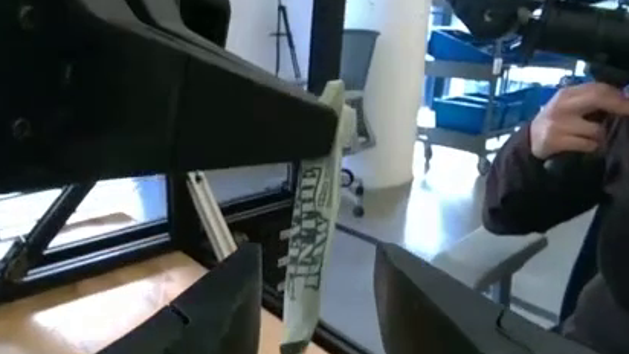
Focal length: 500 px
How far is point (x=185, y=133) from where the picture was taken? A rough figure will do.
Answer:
12 cm
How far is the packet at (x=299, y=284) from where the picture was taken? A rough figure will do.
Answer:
11 cm
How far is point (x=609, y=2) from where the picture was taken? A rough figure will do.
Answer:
55 cm
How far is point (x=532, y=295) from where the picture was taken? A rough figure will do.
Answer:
188 cm
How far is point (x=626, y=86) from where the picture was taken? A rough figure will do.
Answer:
53 cm
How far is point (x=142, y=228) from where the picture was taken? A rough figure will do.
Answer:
66 cm
